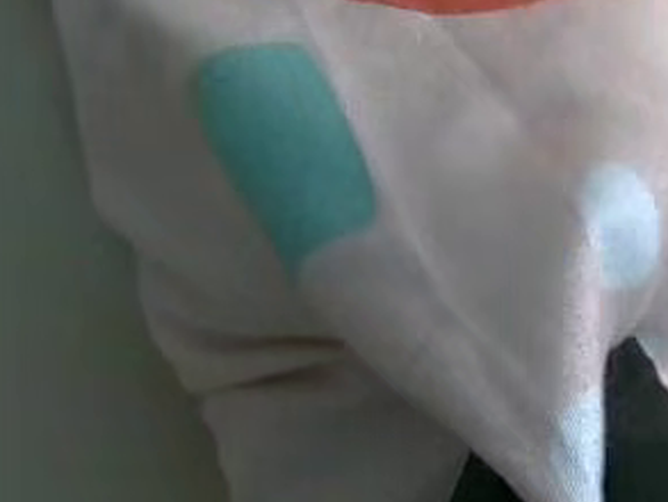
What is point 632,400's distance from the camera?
74mm

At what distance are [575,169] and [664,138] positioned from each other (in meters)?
0.015

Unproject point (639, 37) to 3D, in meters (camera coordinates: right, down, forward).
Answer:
(0.037, -0.026, 0.108)

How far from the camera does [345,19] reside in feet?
0.357

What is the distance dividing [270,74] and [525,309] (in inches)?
1.68

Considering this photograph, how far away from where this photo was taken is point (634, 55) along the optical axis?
0.105 m

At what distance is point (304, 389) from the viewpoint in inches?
4.52

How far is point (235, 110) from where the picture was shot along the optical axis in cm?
10.3

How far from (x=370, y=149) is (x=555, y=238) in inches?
0.93

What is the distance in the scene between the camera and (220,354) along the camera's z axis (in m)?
0.127

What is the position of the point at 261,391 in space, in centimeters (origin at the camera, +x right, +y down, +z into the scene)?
(-0.9, 1.8, 12.3)

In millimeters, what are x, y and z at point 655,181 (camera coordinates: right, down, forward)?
(32, -7, 88)

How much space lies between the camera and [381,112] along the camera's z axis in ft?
0.322

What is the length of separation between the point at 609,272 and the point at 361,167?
0.027m

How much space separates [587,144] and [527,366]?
0.088ft

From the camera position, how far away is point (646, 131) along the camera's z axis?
94mm

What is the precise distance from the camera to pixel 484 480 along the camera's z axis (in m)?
0.072

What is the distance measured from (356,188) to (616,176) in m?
0.025
